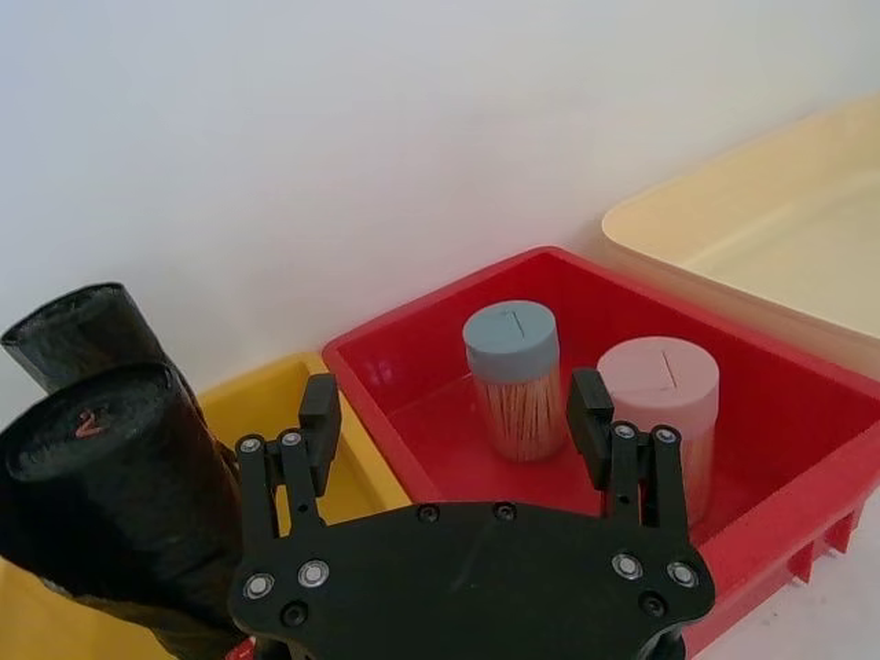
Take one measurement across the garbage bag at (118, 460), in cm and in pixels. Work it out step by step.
Physical span ≈ 7.3 cm
Endpoints: (116, 368), (123, 620)
Span in the image = √((123 - 116)² + (620 - 368)²) = 252 px
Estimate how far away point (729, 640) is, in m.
0.22
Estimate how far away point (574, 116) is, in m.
0.39
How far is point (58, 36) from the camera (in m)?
0.23
